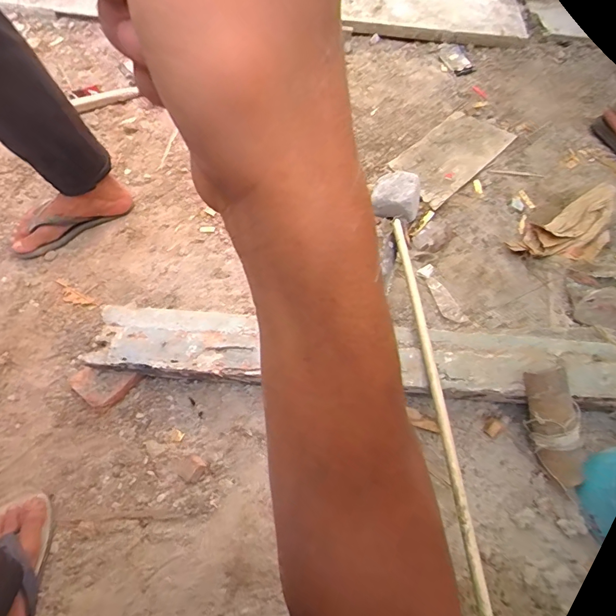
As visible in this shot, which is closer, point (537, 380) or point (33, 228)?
point (537, 380)

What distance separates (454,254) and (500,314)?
152 mm

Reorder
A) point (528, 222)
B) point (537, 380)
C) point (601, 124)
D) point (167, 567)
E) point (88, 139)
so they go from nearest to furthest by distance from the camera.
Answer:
1. point (167, 567)
2. point (537, 380)
3. point (88, 139)
4. point (528, 222)
5. point (601, 124)

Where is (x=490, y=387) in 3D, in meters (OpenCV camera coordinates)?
(0.295, 0.129, 0.658)

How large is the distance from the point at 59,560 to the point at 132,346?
12.22 inches

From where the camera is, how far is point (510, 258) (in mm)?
855

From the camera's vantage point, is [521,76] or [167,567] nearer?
[167,567]

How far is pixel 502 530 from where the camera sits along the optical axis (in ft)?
1.99

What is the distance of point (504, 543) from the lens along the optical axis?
57.7 centimetres

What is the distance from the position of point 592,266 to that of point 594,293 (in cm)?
10.9

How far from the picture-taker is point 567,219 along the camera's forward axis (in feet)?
2.99

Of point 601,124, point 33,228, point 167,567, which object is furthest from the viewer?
point 601,124

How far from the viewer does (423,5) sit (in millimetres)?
1314

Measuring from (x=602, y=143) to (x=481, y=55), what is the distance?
0.45 metres

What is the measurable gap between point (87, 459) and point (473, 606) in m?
0.58

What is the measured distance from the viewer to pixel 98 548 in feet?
1.89

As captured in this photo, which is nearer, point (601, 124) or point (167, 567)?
point (167, 567)

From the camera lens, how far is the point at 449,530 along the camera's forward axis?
57.4 centimetres

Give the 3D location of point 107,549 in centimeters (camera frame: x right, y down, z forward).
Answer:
(-28.5, 34.3, 57.8)

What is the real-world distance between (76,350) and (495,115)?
1.17 meters

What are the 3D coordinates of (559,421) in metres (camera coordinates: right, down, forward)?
(0.383, 0.173, 0.618)

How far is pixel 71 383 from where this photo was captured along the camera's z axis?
26.86 inches

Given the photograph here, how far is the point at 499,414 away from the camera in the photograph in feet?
2.27
